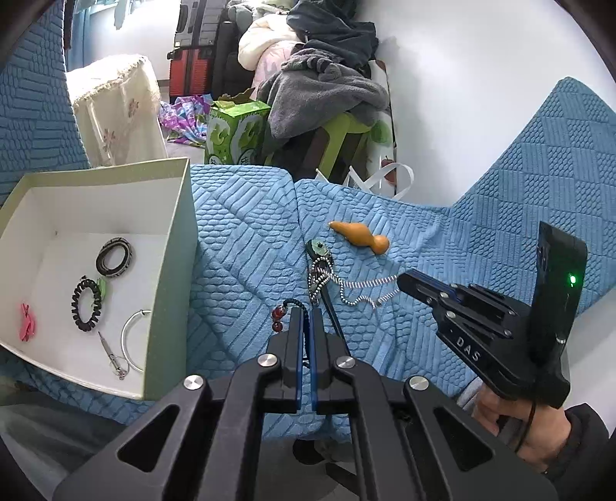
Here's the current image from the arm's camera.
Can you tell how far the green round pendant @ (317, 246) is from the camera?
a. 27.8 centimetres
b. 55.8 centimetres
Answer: a
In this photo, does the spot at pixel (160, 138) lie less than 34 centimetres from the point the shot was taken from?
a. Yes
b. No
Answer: b
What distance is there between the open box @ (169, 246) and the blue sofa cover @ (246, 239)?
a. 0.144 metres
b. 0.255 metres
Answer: a
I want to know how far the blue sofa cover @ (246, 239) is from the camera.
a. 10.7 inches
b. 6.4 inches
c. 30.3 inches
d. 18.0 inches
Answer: a
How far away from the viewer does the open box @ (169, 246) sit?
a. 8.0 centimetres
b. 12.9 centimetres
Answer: b
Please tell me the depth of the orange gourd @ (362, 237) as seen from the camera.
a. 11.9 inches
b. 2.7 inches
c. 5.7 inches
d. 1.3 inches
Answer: a
